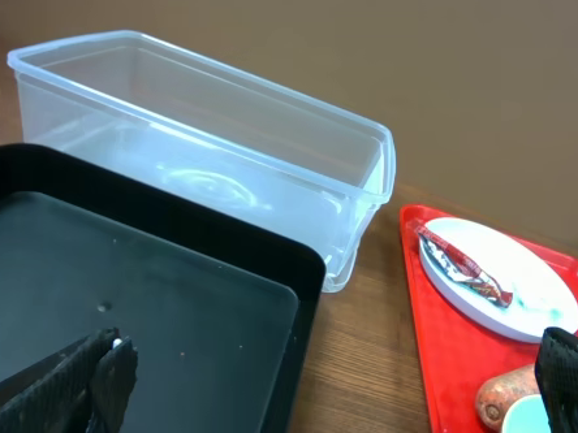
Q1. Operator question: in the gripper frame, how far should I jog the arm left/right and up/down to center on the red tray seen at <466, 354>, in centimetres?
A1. 11.4 centimetres to the right, then 20.8 centimetres down

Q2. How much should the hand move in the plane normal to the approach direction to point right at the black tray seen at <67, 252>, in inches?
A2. 7.7 inches to the left, then 3.9 inches down

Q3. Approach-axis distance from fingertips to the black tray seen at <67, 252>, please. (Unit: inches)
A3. around 7.4 inches

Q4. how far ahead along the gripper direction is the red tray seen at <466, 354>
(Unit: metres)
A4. around 0.198 metres

